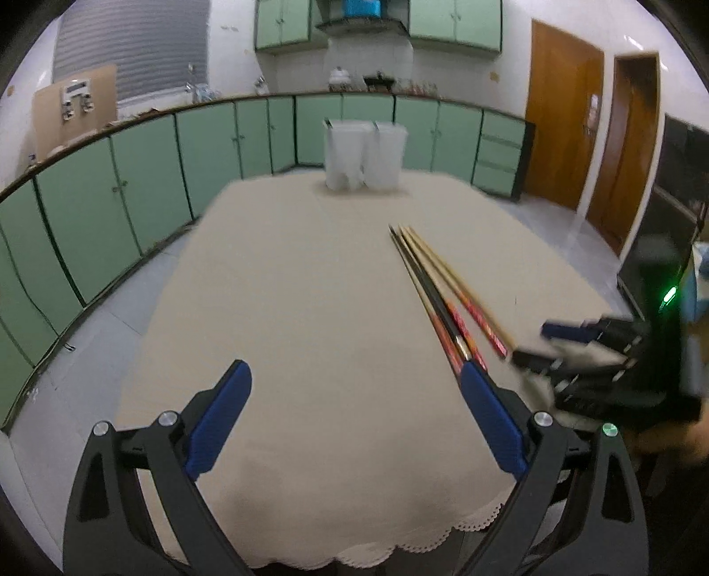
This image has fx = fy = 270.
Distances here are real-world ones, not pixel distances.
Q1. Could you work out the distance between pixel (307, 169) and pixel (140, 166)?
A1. 66.9 inches.

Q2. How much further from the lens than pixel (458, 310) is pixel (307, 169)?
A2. 85.8 inches.

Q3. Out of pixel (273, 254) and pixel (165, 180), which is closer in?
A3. Pixel (273, 254).

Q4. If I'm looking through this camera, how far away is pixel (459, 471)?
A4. 5.3 inches.

